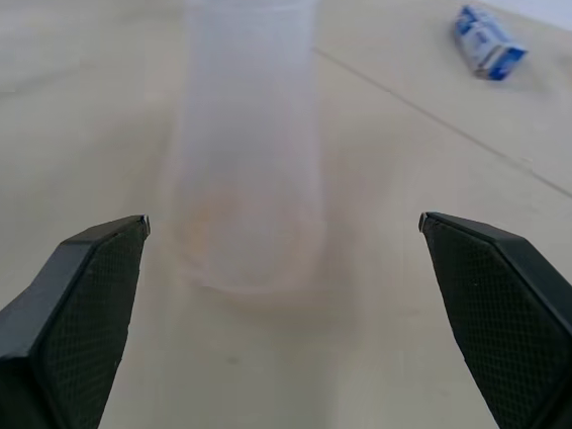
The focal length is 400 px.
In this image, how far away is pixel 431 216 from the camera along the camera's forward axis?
0.330ft

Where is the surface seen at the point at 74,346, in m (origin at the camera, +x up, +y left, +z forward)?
(-0.021, 0.033, 0.061)

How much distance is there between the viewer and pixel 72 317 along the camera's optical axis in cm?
6.1

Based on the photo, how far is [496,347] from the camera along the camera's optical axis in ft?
0.240

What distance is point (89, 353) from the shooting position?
6.6cm

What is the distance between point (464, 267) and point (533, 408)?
0.027 metres

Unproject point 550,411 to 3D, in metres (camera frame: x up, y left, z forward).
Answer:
(-0.030, -0.040, 0.063)

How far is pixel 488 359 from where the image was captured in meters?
0.075

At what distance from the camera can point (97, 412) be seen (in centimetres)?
6.9

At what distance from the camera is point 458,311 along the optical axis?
86mm

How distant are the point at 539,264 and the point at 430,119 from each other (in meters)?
0.309

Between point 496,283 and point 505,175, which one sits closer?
point 496,283

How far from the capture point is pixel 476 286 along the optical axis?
0.079 meters

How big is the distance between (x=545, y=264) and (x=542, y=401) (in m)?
0.022

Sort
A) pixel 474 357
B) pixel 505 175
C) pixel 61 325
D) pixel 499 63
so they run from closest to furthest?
1. pixel 61 325
2. pixel 474 357
3. pixel 505 175
4. pixel 499 63

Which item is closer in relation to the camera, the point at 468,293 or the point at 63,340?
the point at 63,340

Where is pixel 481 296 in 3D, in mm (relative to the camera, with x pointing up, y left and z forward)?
(-16, -37, 77)

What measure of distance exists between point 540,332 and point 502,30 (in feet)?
1.633

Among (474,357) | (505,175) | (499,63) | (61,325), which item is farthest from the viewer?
(499,63)

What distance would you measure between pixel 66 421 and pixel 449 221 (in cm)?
8.3

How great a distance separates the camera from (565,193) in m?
0.297

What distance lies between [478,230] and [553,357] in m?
0.028

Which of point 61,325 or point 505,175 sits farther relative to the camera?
point 505,175
